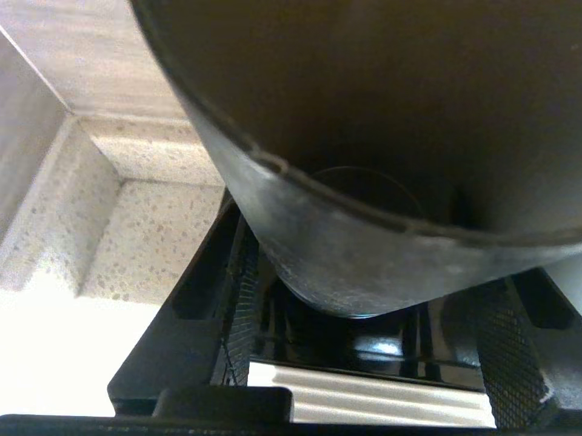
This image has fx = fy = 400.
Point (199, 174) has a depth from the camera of 0.246 m.
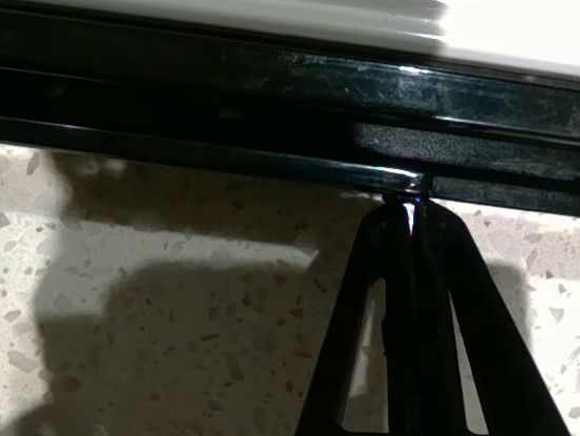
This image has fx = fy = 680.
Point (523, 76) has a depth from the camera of 0.091 m.
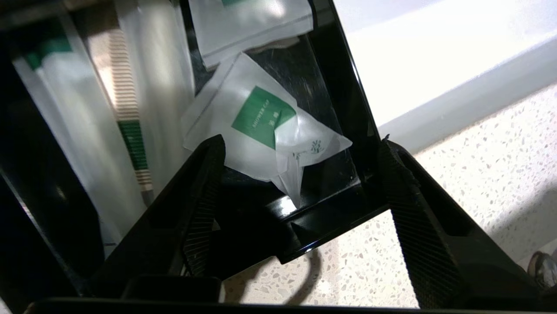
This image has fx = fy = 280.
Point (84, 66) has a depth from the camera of 0.147 m.
